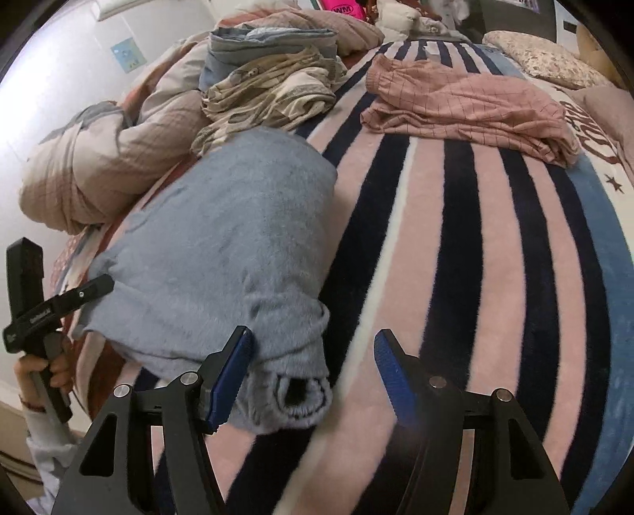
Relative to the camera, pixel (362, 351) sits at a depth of 13.3 cm.
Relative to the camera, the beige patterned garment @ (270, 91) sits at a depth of 34.9 cm.
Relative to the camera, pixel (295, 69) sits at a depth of 32.2 cm.
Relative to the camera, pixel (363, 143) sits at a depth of 25.1 cm.
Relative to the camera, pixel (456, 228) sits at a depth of 15.3 cm.
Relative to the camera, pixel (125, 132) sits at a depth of 31.0 cm.
